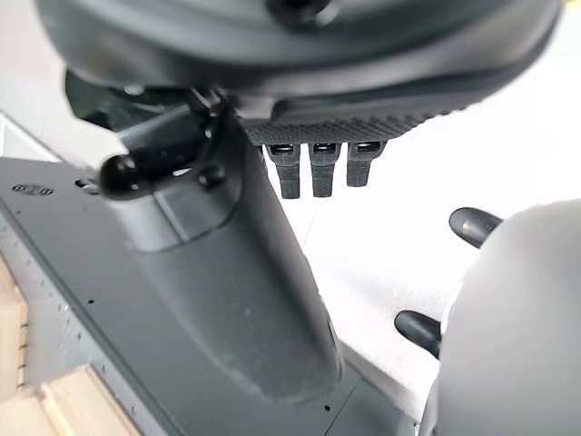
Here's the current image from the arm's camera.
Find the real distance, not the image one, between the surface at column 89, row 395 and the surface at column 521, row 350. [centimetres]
49.1 centimetres
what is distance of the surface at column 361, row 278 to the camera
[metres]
0.616 metres
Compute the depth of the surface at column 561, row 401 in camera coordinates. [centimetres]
6.9 centimetres
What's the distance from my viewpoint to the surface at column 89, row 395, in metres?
0.370 metres
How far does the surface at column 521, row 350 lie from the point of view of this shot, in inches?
3.1 inches
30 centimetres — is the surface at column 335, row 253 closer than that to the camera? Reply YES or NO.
NO
